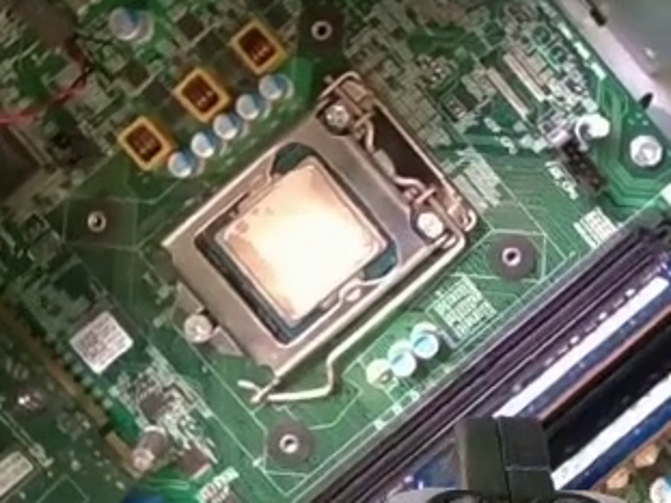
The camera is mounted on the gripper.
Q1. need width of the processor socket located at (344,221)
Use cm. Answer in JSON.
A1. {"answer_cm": 6.7}

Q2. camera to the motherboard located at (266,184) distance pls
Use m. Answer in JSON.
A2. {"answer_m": 0.212}

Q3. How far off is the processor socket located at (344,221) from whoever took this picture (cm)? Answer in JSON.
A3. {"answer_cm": 21.2}

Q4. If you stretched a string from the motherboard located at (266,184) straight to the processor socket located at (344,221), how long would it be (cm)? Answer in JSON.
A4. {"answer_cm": 2.1}

